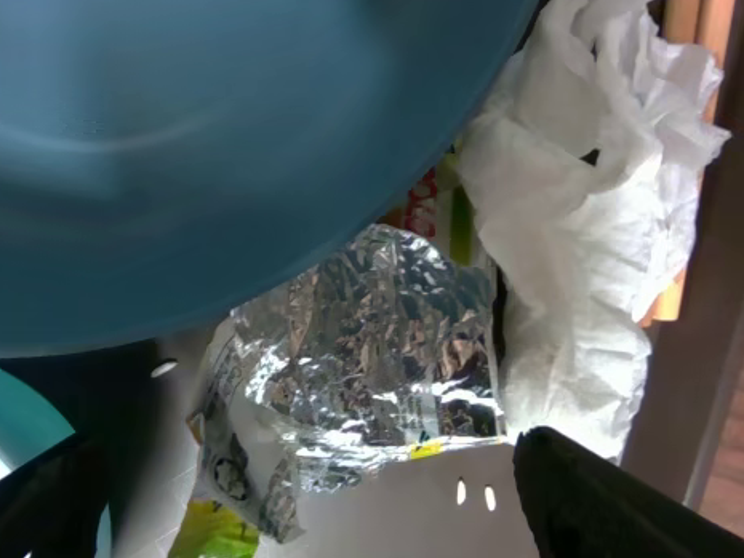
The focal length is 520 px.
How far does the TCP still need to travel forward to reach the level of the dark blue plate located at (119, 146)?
Along the tool axis, the dark blue plate located at (119, 146) sits beyond the tool tip by 6.4 cm.
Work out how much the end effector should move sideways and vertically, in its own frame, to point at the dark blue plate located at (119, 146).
The alignment correction needed for the dark blue plate located at (119, 146) in the end effector's frame is 4.9 cm left and 4.3 cm up.
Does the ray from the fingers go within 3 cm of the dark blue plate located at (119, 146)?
No.
